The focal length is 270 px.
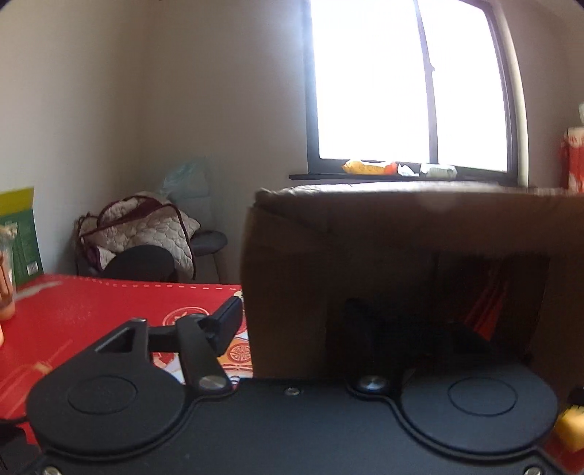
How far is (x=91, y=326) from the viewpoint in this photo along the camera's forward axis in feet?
1.108

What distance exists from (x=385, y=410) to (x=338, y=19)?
171.7 centimetres

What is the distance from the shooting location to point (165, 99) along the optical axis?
117.9 centimetres

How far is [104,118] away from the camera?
899 mm

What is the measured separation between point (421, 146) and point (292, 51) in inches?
33.74

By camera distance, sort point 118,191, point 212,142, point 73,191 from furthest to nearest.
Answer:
point 212,142 > point 118,191 > point 73,191

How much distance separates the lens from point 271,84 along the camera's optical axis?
1190mm

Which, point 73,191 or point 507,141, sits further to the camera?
point 507,141

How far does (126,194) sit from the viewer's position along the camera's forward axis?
1.132 m

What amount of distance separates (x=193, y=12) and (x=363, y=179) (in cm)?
134.5

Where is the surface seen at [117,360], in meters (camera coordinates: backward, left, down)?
(-0.061, 0.050, 0.035)

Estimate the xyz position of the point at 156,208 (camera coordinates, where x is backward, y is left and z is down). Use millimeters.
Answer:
(-924, 502, -110)

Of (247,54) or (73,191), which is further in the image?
(247,54)

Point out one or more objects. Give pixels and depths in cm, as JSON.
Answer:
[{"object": "red tablecloth", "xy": [91, 310], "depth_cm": 38.6}]

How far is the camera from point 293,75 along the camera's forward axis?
1183mm

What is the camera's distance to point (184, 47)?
112.0 centimetres

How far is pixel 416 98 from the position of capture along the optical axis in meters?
1.270

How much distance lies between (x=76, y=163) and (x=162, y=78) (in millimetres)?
701
